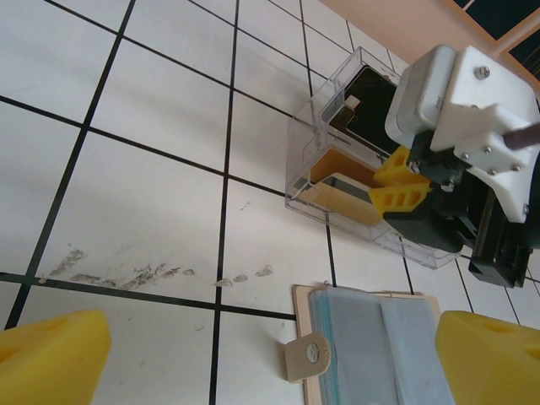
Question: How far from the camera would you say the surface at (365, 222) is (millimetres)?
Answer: 308 millimeters.

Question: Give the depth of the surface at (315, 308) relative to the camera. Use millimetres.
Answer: Around 236 millimeters.

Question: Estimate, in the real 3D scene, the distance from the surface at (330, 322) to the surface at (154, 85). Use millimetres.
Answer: Looks like 221 millimeters.

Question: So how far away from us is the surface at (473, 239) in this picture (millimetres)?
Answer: About 201 millimeters.

